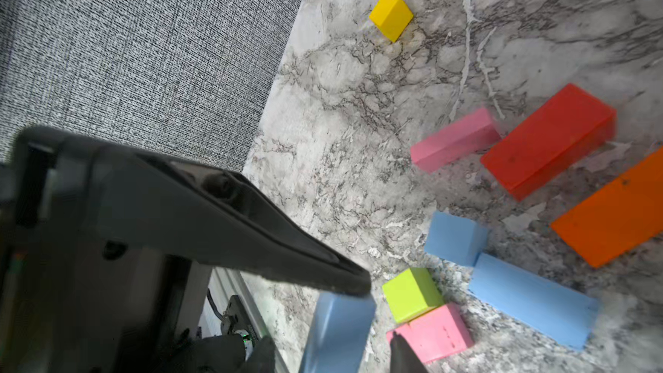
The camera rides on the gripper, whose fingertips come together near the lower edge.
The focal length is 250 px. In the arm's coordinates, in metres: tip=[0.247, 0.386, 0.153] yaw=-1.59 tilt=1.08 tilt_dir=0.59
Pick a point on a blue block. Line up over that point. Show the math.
Blue block: at (556, 309)
Where the gripper would land: (333, 352)
Offset right in the picture ≈ 0.053 m
Offset up in the picture ≈ 0.014 m
Picture right, in the arm's axes = (cos(yaw), sin(yaw)) = (cos(-1.59), sin(-1.59)) = (-0.019, -1.000)
Picture up, in the arm's axes = (-sin(yaw), cos(yaw)) = (1.000, -0.019)
Move = offset right × picture right + offset up × picture up = 0.053 × (-0.019, -1.000) + 0.014 × (1.000, -0.019) = (0.013, -0.053) m
Target = tip + move = (0.247, 0.386) + (0.013, -0.053) = (0.260, 0.333) m
Length of the move = √(0.013² + (-0.053)²) = 0.055 m
Lined up before moving (within 0.02 m)? 0.055 ≥ 0.02, so no
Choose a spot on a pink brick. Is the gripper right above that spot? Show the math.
Pink brick: at (473, 133)
Where the gripper would land: (333, 352)
Offset right in the picture ≈ 0.033 m
Offset up in the picture ≈ 0.127 m
Picture right, in the arm's axes = (cos(yaw), sin(yaw)) = (cos(-1.59), sin(-1.59)) = (-0.019, -1.000)
Picture up, in the arm's axes = (-sin(yaw), cos(yaw)) = (1.000, -0.019)
Move = offset right × picture right + offset up × picture up = 0.033 × (-0.019, -1.000) + 0.127 × (1.000, -0.019) = (0.126, -0.035) m
Target = tip + move = (0.247, 0.386) + (0.126, -0.035) = (0.373, 0.351) m
Length of the move = √(0.126² + (-0.035)²) = 0.131 m
Lined up (within 0.02 m)? 0.131 ≥ 0.02, so no
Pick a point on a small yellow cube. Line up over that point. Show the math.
Small yellow cube: at (390, 16)
Where the gripper would land: (333, 352)
Offset right in the picture ≈ -0.022 m, ignoring height (the point only appears right of the landing spot because of the viewpoint)
Offset up in the picture ≈ 0.294 m
Picture right, in the arm's axes = (cos(yaw), sin(yaw)) = (cos(-1.59), sin(-1.59)) = (-0.019, -1.000)
Picture up, in the arm's axes = (-sin(yaw), cos(yaw)) = (1.000, -0.019)
Move = offset right × picture right + offset up × picture up = -0.022 × (-0.019, -1.000) + 0.294 × (1.000, -0.019) = (0.294, 0.016) m
Target = tip + move = (0.247, 0.386) + (0.294, 0.016) = (0.541, 0.402) m
Length of the move = √(0.294² + 0.016²) = 0.294 m
Lined up before moving (within 0.02 m)? 0.294 ≥ 0.02, so no
